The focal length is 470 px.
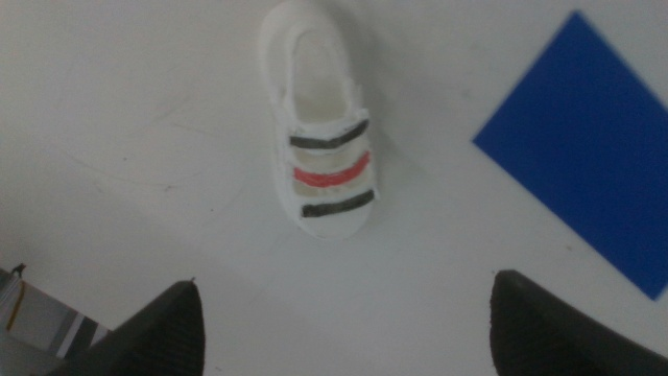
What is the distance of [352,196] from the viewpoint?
26.2 cm

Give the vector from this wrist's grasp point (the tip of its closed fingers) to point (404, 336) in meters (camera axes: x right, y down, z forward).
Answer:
(0.041, 0.073, 0.209)

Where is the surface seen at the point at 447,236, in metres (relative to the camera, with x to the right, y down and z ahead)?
(0.071, 0.030, 0.310)

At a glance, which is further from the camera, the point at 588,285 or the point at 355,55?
the point at 588,285

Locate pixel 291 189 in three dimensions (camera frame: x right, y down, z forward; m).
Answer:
(-0.026, 0.000, 0.255)

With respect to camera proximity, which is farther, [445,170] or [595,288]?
[595,288]

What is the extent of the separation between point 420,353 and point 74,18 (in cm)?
29.2

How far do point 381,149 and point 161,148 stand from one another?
126mm

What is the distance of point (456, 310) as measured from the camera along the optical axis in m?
0.328

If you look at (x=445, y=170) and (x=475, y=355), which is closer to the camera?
(x=445, y=170)

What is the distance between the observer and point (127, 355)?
0.267 feet

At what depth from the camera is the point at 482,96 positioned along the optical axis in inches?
11.24

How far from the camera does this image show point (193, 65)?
0.251 m

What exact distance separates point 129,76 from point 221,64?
0.047m

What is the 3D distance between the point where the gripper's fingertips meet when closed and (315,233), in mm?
156

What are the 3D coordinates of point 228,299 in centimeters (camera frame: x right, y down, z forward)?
(-6.9, 6.8, 29.4)

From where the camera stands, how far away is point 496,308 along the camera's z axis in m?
0.115

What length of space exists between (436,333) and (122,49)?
0.264 meters

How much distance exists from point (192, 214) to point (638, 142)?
0.289 meters

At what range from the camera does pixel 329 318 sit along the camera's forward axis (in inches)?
12.30

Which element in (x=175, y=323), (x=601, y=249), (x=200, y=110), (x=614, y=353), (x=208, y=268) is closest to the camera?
(x=614, y=353)

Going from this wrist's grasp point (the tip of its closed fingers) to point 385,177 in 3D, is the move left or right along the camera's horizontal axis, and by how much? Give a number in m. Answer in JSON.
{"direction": "right", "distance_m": 0.025}

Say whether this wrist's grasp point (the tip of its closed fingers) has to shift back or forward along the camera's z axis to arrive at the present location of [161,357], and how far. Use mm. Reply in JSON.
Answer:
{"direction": "back", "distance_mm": 27}

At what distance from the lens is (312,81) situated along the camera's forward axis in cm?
24.7

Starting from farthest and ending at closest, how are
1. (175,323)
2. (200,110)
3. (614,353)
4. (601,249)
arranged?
(601,249), (200,110), (175,323), (614,353)

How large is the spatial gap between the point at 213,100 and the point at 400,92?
106 millimetres

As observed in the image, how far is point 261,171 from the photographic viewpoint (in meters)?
0.274
